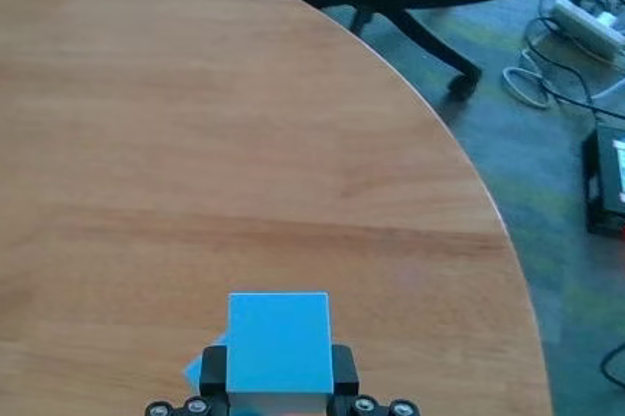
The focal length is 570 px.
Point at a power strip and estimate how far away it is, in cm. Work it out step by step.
Position in the image: (580, 22)
Edges: (553, 6), (619, 50)
Apparent size = √((619 - 553)² + (50 - 6)²) = 79 px
Real size ≈ 18.9 cm
Depth = focal length × real size / apparent size = 570 × 18.9 / 79 = 136.4 cm
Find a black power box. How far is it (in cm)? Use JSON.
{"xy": [621, 205], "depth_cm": 110.2}
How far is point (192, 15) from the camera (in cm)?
37.6
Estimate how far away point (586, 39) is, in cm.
139.6
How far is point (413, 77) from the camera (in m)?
1.380
